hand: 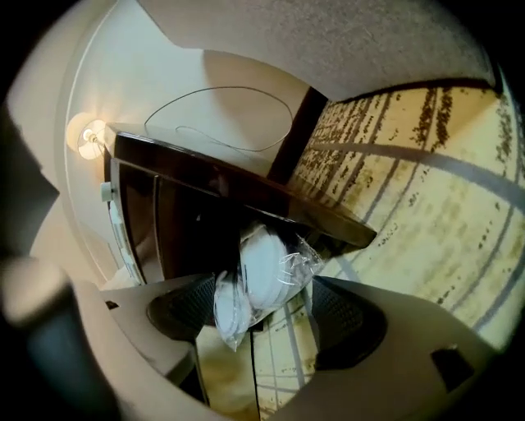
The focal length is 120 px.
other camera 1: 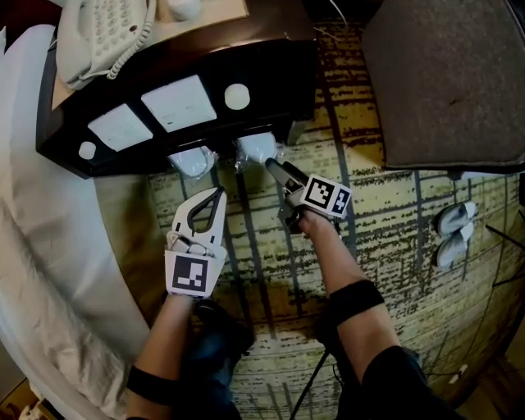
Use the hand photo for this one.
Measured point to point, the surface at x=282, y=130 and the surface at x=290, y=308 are 69.3 centimeters apart.
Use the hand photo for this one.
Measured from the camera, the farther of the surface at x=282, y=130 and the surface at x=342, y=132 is the surface at x=282, y=130.
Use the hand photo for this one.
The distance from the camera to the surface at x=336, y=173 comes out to 29.4 centimeters.
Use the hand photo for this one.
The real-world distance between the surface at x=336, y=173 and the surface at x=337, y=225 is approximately 22.4 centimeters.
